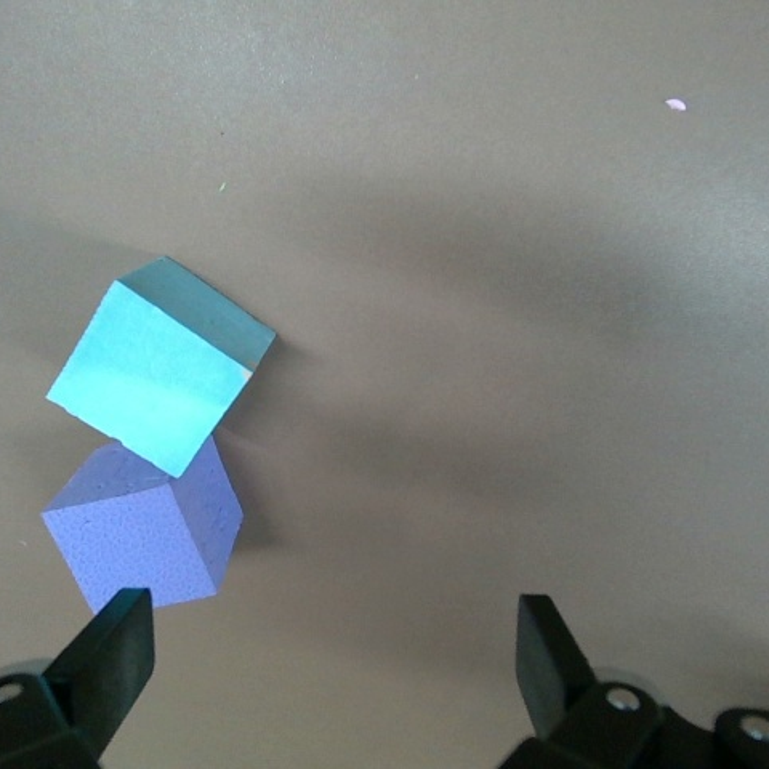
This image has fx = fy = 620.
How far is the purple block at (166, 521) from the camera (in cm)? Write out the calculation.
True size ~ 9.0 cm
Endpoints: (49, 531), (241, 516)
Apparent size = sqrt((241 - 49)**2 + (531 - 516)**2) = 193 px
Depth = focal length * true size / apparent size = 620 * 9.0 / 193 = 28.9 cm
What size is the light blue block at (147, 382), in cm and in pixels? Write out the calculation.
True size ~ 7.7 cm
Endpoints: (113, 438), (208, 287)
Apparent size = sqrt((208 - 113)**2 + (438 - 287)**2) = 178 px
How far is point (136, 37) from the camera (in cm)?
25.1
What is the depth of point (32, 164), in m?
0.268
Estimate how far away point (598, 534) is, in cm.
33.7
